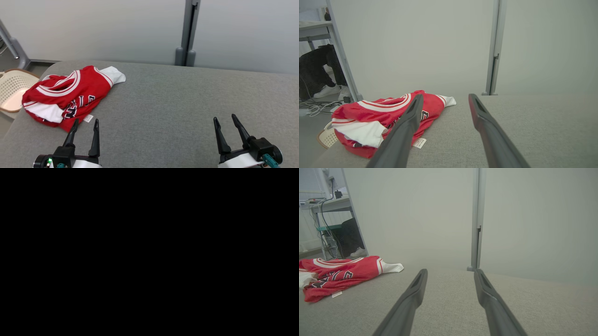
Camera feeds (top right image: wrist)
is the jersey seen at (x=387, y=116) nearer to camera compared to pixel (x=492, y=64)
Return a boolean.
True
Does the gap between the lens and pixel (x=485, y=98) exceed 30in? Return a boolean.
False
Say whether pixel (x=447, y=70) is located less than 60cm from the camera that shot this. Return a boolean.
False
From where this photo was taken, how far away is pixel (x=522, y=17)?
About 60.1cm.
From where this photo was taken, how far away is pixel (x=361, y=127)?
About 22.3cm.
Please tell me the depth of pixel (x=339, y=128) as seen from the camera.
About 21.9cm.
